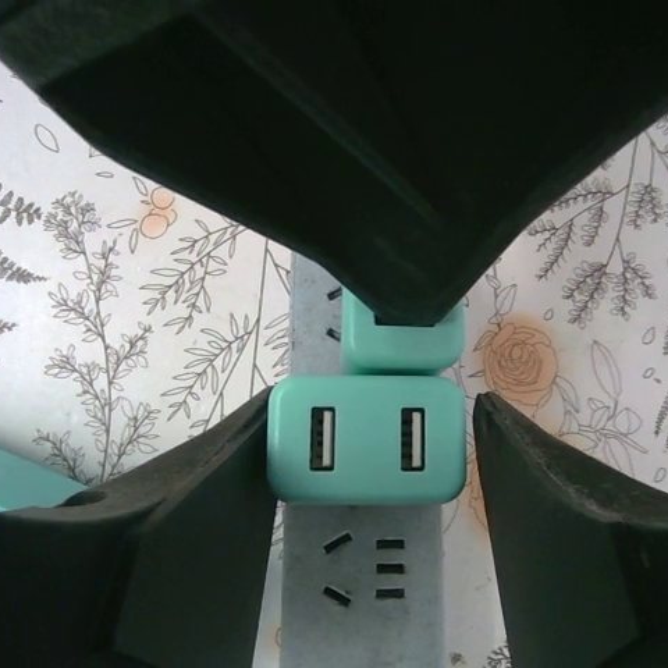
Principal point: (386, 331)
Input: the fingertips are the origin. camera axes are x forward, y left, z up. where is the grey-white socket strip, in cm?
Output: (-0.5, 0.7, -5.6)
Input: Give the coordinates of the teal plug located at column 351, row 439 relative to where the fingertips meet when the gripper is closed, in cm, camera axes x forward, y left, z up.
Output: (-4.1, 0.5, -0.2)
